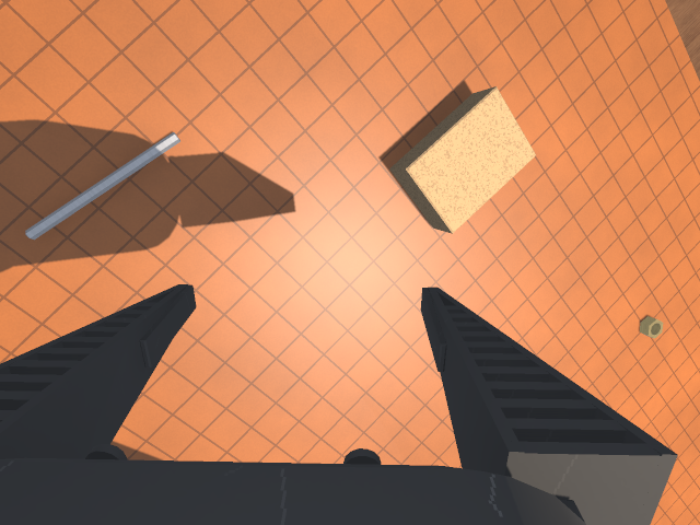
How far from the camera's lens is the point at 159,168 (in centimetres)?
18.9

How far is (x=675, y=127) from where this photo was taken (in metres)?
0.27

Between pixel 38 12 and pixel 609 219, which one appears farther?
pixel 609 219

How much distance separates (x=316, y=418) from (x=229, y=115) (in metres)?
0.17

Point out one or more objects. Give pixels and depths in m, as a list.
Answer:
- box [464,160]: 0.207 m
- nut [651,327]: 0.292 m

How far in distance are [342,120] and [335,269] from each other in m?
0.08

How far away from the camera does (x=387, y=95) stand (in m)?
0.21

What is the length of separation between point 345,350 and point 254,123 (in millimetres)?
128

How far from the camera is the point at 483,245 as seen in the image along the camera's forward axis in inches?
9.71

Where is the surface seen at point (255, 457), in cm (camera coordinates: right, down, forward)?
(-5.3, 10.9, 23.3)

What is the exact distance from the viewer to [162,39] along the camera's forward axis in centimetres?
17.9

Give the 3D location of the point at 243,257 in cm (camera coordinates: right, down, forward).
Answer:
(-5.3, -0.2, 20.8)

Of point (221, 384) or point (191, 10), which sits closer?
point (191, 10)

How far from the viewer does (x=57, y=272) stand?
0.19 m

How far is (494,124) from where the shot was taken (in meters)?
0.21

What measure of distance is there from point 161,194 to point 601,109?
0.25m

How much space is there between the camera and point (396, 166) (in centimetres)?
21.3

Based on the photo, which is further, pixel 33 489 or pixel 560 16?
pixel 560 16
